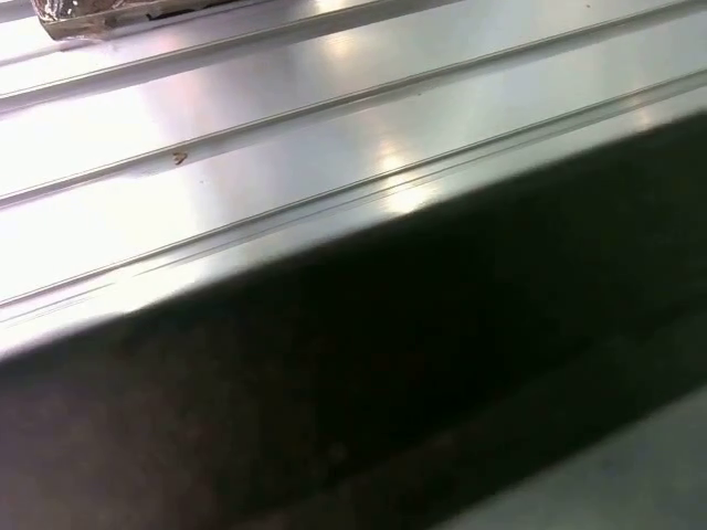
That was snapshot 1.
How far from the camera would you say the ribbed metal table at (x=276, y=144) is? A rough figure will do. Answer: around 188 millimetres
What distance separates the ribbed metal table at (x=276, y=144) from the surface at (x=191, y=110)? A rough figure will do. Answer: around 40 millimetres
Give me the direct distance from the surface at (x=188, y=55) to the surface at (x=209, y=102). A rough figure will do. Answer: around 23 millimetres
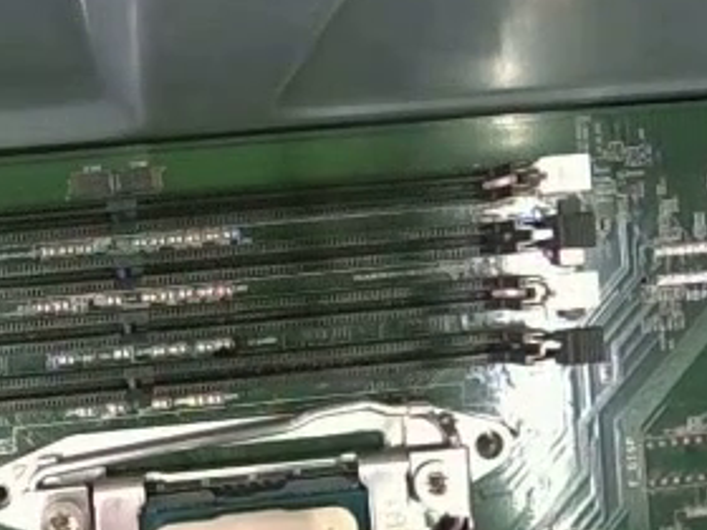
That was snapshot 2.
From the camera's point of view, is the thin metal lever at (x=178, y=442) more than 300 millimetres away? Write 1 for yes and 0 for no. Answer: 0
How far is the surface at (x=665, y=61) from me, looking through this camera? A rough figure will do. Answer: around 165 millimetres
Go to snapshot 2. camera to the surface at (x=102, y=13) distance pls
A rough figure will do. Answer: around 106 millimetres
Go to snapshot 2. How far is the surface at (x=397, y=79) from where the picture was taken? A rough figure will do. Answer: around 157 millimetres
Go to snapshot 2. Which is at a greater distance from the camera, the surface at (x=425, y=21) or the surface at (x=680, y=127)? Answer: the surface at (x=680, y=127)
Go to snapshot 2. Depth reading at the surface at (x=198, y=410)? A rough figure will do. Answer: around 186 millimetres
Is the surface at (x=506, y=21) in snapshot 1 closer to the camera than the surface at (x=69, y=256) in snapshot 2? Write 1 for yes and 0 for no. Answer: 0
